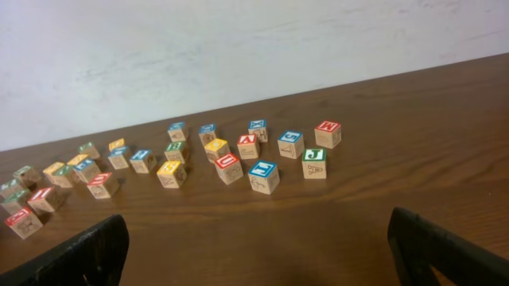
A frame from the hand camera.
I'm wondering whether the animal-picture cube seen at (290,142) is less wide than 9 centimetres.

Yes

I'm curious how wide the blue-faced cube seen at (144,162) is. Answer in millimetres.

41 millimetres

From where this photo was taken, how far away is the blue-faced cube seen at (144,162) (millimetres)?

445 millimetres

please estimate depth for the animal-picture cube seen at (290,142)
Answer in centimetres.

38.9 centimetres

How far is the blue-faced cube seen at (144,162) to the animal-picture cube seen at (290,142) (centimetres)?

25.3 centimetres

